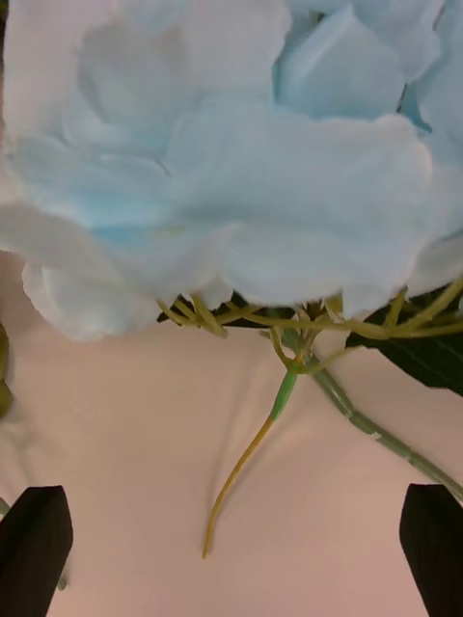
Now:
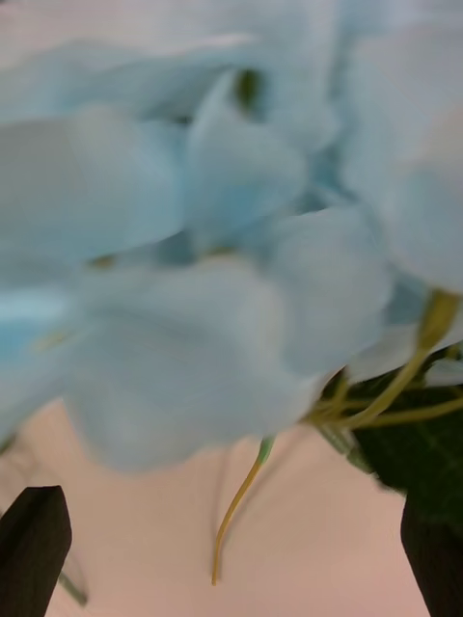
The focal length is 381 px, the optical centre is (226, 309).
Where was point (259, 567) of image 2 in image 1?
[252, 537]
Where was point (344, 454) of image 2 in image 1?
[347, 415]
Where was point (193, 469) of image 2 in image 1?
[197, 435]
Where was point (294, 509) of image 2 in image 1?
[293, 474]
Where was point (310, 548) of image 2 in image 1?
[304, 514]
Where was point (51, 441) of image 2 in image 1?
[50, 410]
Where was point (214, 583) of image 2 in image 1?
[204, 557]
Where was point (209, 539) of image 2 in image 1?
[205, 510]
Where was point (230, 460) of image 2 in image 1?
[235, 425]
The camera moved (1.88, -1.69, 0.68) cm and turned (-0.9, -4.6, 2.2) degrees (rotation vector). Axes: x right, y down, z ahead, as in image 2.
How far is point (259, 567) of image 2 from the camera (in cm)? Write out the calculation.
In image 1: (252, 537)
Lens distortion: small
Without the rotation = (252, 537) rotated by (0.9, 4.6, -2.2) degrees = (291, 529)
Parallax in y = 529 - 567 = -38 px
Pixels from centre = 529 - 309 = 220 px
Depth = (focal length * move down - pixels from centre * move ahead) / parallax = (381 * (-1.69) - 220 * 0.68) / (-38) = (-643.89 - 149.6) / (-38) = -793.49 / (-38) = 20.9 cm
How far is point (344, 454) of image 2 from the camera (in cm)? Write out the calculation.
In image 1: (347, 415)
Lens distortion: small
Without the rotation = (347, 415) rotated by (0.9, 4.6, -2.2) degrees = (385, 406)
Parallax in y = 406 - 454 = -48 px
Pixels from centre = 406 - 309 = 97 px
Depth = (focal length * move down - pixels from centre * move ahead) / parallax = (381 * (-1.69) - 97 * 0.68) / (-48) = (-643.89 - 65.96) / (-48) = -709.85 / (-48) = 14.8 cm
